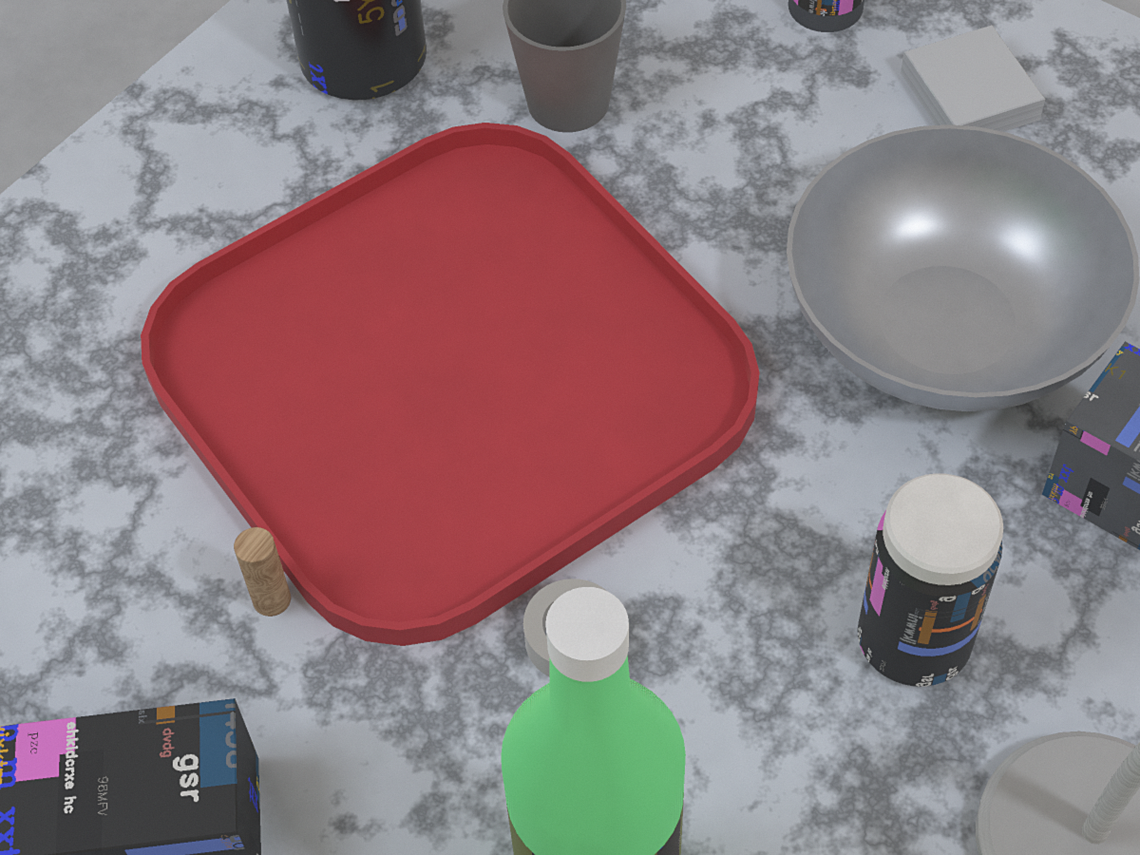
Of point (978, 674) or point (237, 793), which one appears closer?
point (237, 793)

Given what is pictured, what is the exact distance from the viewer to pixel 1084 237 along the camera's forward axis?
1.122 metres

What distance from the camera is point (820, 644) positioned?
40.16 inches

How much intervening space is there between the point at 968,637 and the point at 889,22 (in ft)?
1.597

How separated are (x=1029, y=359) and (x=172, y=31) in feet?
4.428

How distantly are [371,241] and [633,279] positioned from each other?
0.537 feet

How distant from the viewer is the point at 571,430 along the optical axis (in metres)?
1.097

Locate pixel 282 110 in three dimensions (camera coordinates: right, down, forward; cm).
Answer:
(-18.7, -20.6, 124.8)

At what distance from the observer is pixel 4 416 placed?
1118 mm

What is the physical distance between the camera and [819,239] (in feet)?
3.707

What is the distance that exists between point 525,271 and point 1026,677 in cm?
38.4

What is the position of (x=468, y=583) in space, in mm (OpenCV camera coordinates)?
(-55, 85, 1043)

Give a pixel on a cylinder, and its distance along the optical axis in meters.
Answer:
(262, 571), 0.999 meters

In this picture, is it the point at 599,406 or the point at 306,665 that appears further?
the point at 599,406

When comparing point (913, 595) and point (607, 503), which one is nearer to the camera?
point (913, 595)

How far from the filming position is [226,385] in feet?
3.682

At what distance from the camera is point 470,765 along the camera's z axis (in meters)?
0.987

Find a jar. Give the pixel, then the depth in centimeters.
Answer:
[930,579], 91.1 centimeters

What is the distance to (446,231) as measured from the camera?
118.3cm
